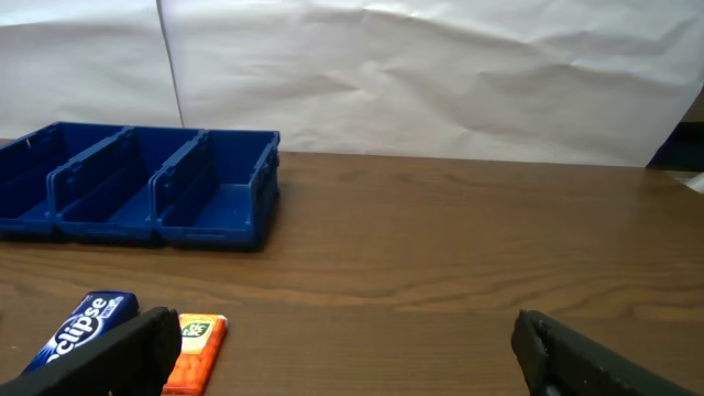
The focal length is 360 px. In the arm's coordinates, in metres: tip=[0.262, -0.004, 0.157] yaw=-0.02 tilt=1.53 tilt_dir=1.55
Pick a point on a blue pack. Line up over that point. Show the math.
Blue pack: at (106, 308)
Going straight down, the gripper lands: below the image
Error right in the image ≈ -0.186 m
Error up in the image ≈ 0.120 m
Image right, in the arm's axes = (cos(yaw), sin(yaw)) = (cos(-0.02), sin(-0.02)) = (1.000, -0.020)
Image up, in the arm's axes = (-sin(yaw), cos(yaw)) = (0.020, 1.000)
Move = error right × image right + error up × image up = -0.186 × (1.000, -0.020) + 0.120 × (0.020, 1.000) = (-0.184, 0.124) m
Goal = tip + move = (0.262, -0.004) + (-0.184, 0.124) = (0.078, 0.120) m
Distance to move = √((-0.184)² + 0.124²) = 0.222 m
Already lined up (within 0.02 m)? 0.222 ≥ 0.02, so no
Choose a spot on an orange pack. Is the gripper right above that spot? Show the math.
Orange pack: at (204, 328)
Going straight down, the gripper lands: below the image
Error right in the image ≈ -0.109 m
Error up in the image ≈ 0.113 m
Image right, in the arm's axes = (cos(yaw), sin(yaw)) = (cos(-0.02), sin(-0.02)) = (1.000, -0.020)
Image up, in the arm's axes = (-sin(yaw), cos(yaw)) = (0.020, 1.000)
Move = error right × image right + error up × image up = -0.109 × (1.000, -0.020) + 0.113 × (0.020, 1.000) = (-0.107, 0.115) m
Goal = tip + move = (0.262, -0.004) + (-0.107, 0.115) = (0.155, 0.111) m
Distance to move = √((-0.107)² + 0.115²) = 0.157 m
Lined up (within 0.02 m)? 0.157 ≥ 0.02, so no
